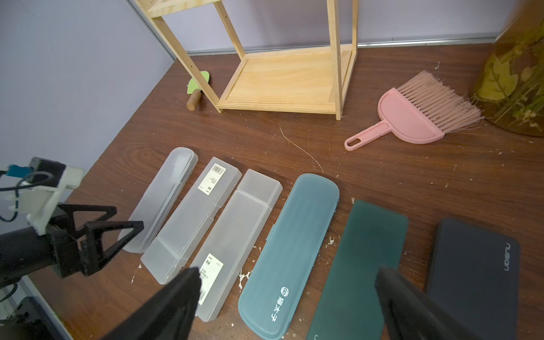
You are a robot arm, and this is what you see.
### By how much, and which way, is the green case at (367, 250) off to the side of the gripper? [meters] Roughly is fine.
0.11 right

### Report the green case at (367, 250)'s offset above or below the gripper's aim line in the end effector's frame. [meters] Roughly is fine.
0.11 down

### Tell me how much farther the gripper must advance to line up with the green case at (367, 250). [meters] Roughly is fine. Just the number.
0.11

